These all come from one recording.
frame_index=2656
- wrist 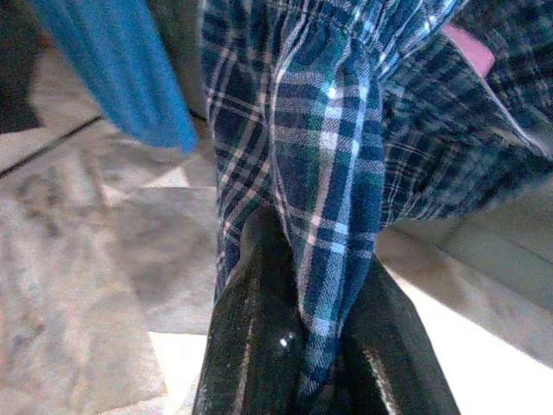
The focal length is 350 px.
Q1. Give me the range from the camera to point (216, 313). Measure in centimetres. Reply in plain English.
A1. The distance from the camera to point (216, 313) comes out to 6.4 centimetres.

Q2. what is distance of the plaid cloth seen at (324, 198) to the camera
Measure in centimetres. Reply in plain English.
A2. From the lens, the plaid cloth seen at (324, 198) is about 6.1 centimetres away.

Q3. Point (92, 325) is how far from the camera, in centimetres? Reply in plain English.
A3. Looking through the camera, point (92, 325) is about 81.3 centimetres away.

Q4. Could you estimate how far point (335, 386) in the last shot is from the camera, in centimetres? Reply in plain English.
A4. Point (335, 386) in the last shot lies at roughly 5.9 centimetres from the camera.

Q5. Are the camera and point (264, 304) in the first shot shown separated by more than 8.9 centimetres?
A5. nope

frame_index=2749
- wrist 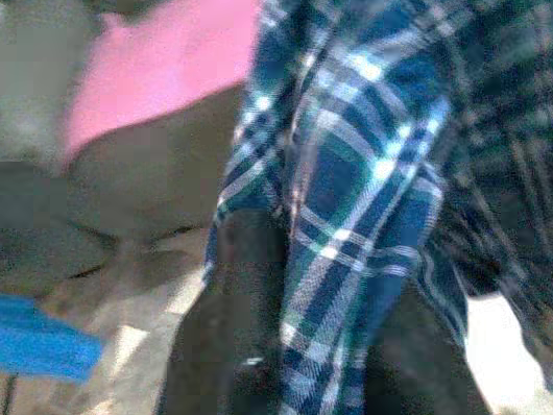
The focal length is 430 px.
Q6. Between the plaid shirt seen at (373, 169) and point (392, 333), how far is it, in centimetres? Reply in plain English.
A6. The 3D distance between point (392, 333) and the plaid shirt seen at (373, 169) comes to 2.4 centimetres.

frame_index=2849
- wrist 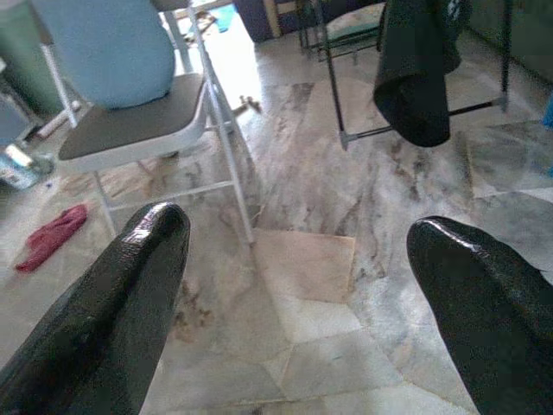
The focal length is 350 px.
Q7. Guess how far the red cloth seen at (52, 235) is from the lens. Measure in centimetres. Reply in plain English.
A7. The photo places the red cloth seen at (52, 235) at a depth of 122.8 centimetres.

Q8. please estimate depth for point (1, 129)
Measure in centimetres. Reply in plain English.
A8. The distance from the camera to point (1, 129) comes out to 31.0 centimetres.

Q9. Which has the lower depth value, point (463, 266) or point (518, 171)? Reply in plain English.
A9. Between point (463, 266) and point (518, 171), the one closer to the camera is point (463, 266).

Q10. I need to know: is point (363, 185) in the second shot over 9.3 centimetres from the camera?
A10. nope

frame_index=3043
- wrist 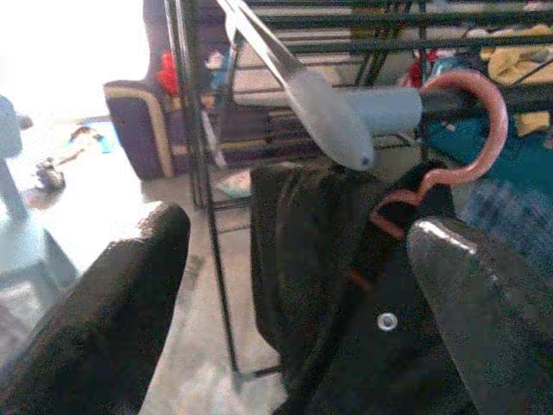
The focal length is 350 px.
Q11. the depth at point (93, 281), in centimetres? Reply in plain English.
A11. Measured from the camera, point (93, 281) is 6.4 centimetres away.

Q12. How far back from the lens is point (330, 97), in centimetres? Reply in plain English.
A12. The distance from the camera to point (330, 97) comes out to 17.0 centimetres.

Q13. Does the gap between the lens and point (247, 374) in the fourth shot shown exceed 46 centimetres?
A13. yep

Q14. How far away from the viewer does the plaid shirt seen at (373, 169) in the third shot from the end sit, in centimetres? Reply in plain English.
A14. The distance between the lens and the plaid shirt seen at (373, 169) in the third shot from the end is 6.2 centimetres.

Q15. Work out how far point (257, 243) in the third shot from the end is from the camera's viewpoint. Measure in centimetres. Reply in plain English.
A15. In camera coordinates, point (257, 243) in the third shot from the end has a depth of 7.2 centimetres.

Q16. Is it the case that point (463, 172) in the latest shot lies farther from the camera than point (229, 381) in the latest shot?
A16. nope

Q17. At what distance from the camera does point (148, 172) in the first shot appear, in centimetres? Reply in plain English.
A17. The z-distance from the camera to point (148, 172) in the first shot is 107.6 centimetres.

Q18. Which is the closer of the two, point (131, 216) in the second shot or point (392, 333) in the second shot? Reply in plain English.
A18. In the comparison between point (131, 216) in the second shot and point (392, 333) in the second shot, the closer to the camera is point (392, 333) in the second shot.

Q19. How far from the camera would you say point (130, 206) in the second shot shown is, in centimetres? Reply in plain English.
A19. The range from the camera to point (130, 206) in the second shot shown is 88.7 centimetres.

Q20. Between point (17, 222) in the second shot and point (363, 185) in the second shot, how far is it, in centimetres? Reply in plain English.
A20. The vector from point (363, 185) in the second shot to point (17, 222) in the second shot has a length of 103.9 centimetres.

